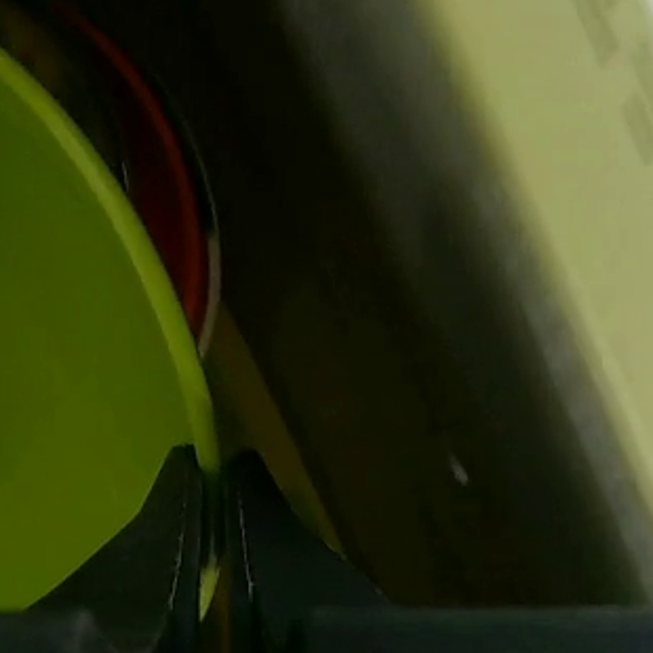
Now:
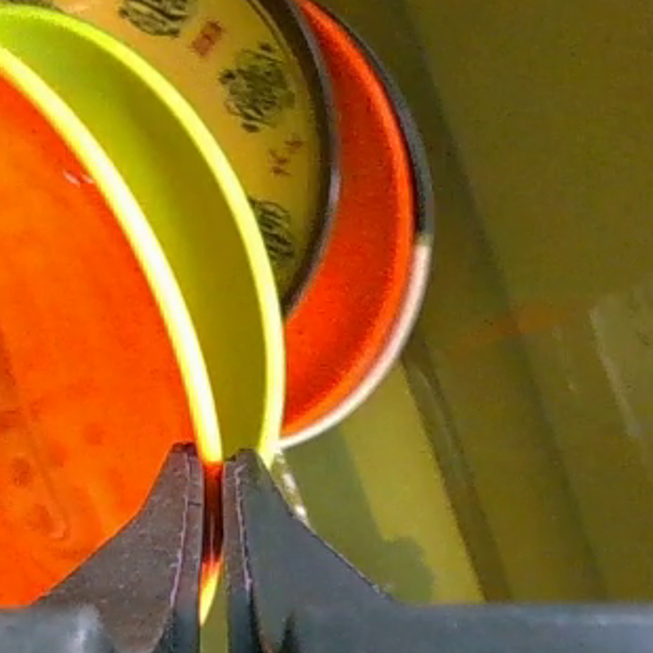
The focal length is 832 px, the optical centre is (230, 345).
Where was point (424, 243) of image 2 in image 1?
[213, 236]
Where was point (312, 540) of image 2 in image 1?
on the gripper
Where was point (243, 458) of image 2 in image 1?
on the gripper
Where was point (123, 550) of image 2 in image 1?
on the gripper
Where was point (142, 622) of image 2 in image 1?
on the gripper
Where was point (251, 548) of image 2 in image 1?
on the gripper
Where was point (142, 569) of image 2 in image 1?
on the gripper
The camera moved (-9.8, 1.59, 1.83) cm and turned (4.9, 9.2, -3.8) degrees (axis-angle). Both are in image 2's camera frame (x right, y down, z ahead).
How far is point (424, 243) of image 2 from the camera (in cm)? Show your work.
In image 1: (213, 236)
Lens distortion: small
Corrected for the turn = (213, 236) rotated by (-4.9, -9.2, 3.8) degrees = (83, 301)
Shift in x = 83 - 424 = -341 px
Pixels from centre = 83 - 230 = -147 px
Depth = (focal length · move right - pixels from centre · move ahead) / shift = (832 · (-9.8) - (-147) · 1.83) / (-341) = (-8153.6 - (-269.01)) / (-341) = -7884.59 / (-341) = 23.1 cm
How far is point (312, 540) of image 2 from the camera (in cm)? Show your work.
In image 1: it moves with the camera, so can't triangulate
Depth ≈ 9.9 cm
